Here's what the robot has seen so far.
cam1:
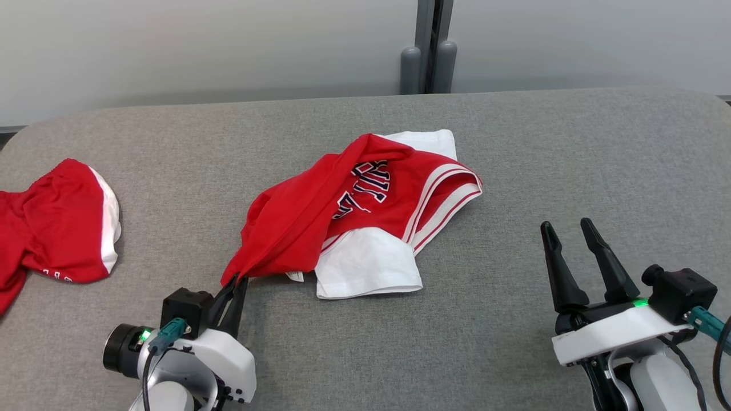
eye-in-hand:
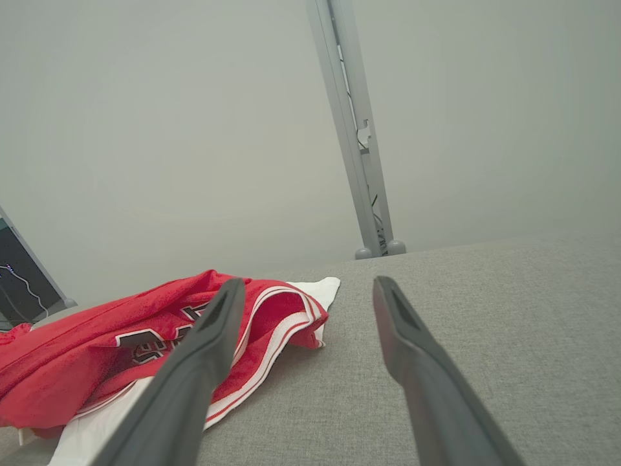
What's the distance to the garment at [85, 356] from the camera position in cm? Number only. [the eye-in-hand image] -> 24.4
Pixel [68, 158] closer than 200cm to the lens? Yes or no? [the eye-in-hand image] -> Yes.
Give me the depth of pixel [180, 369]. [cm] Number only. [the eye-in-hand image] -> 6.9
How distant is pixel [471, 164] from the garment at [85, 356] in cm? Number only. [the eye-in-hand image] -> 64.9
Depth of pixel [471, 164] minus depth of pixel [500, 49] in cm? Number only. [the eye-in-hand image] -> 8.1
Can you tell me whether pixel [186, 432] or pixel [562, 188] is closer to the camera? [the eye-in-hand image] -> pixel [186, 432]
